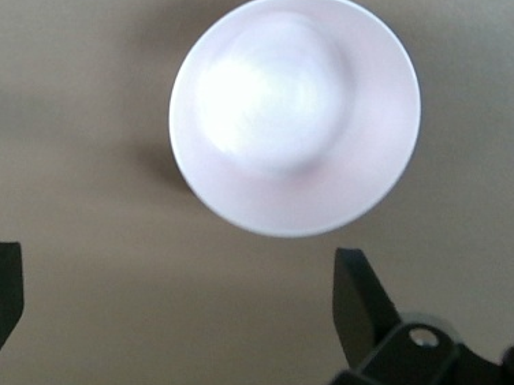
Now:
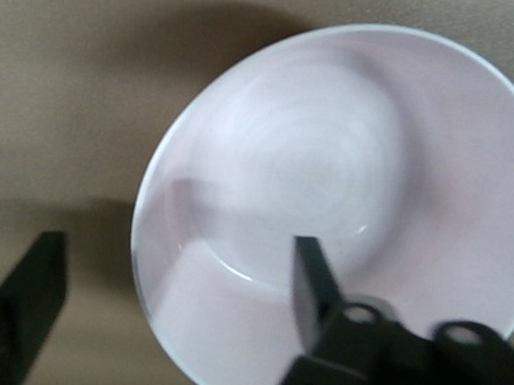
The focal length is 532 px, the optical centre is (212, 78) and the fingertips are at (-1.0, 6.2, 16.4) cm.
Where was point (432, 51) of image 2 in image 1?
[342, 9]
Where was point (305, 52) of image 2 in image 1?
[271, 14]
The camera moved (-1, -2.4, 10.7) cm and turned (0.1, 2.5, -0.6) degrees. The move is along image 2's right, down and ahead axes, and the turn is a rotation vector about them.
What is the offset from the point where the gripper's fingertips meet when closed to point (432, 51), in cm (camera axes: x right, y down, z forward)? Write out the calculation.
In image 1: (342, 9)
Lens distortion: small
Corrected for the turn = (342, 9) rotated by (-0.1, -2.5, 0.6) degrees = (318, 12)
Parallax in x = 318 - 432 = -114 px
Pixels from centre = 318 - 212 = 106 px
Depth = (focal length * move right - pixels from centre * move ahead) / parallax = (532 * (-1) - 106 * 10.7) / (-114) = (-532 - 1134.2) / (-114) = -1666.2 / (-114) = 14.6 cm
Right of the camera = (x - centre x) * depth / focal length = (432 - 212) * 14.6 / 532 = 6.0 cm
Down from the camera = (y - centre y) * depth / focal length = (51 - 78) * 14.6 / 532 = -0.7 cm
Offset = (right, down, depth) - fingertips = (6.0, -0.7, 14.6) - (-1.0, 6.2, 16.4) = (7.0, -6.9, -1.8) cm
Between the fingers? no
